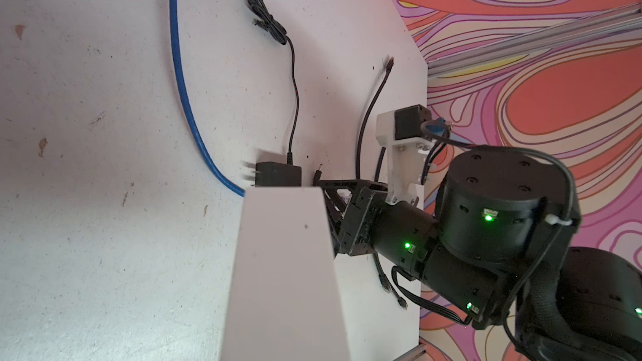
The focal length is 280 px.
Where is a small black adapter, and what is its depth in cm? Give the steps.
Location: (274, 173)
Endpoints: (255, 174), (301, 174)
Size in pixels = 301 - 255 = 46 px
Physical size ≈ 5.2 cm
Depth = focal length * physical size / size in pixels = 280 * 5.2 / 46 = 31.7 cm
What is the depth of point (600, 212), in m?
0.58
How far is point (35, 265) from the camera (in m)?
0.17
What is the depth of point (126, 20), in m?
0.21
